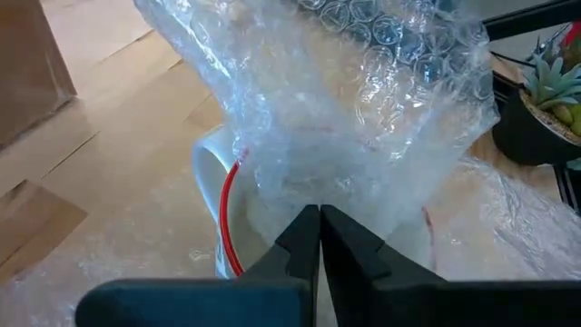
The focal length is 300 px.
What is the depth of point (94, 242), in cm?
17.6
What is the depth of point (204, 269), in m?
0.186
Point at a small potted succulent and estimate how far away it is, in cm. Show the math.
Location: (537, 130)
Endpoints: (536, 55), (536, 164)
Size in the image = 164 - 55 = 109 px
Actual size ≈ 11.8 cm
Depth = focal length · actual size / size in the image = 300 · 11.8 / 109 = 32.5 cm
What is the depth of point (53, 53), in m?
0.188
